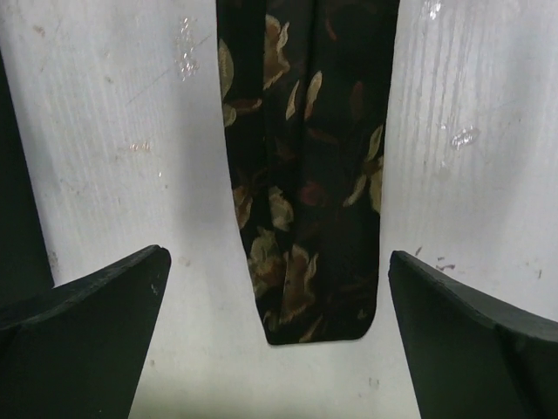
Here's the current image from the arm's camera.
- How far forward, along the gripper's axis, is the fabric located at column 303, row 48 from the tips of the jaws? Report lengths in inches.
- Looks like 2.4 inches.
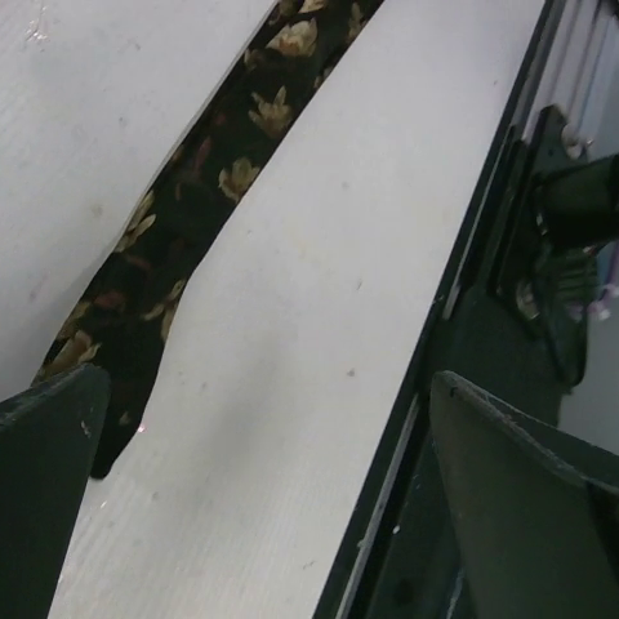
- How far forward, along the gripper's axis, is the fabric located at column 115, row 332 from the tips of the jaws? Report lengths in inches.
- Looks like 2.0 inches.
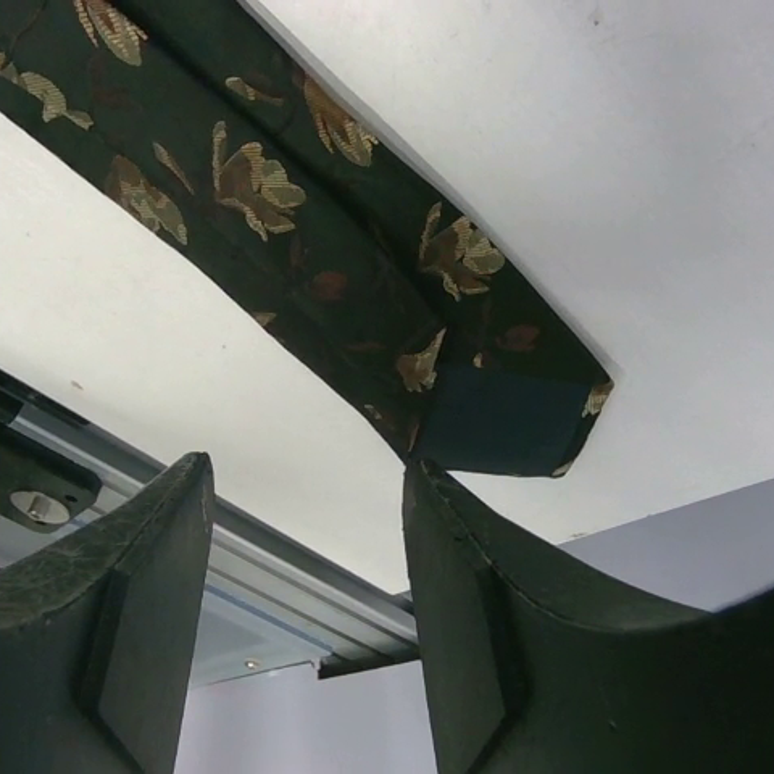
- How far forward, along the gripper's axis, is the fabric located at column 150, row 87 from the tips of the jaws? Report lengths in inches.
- Looks like 3.2 inches.
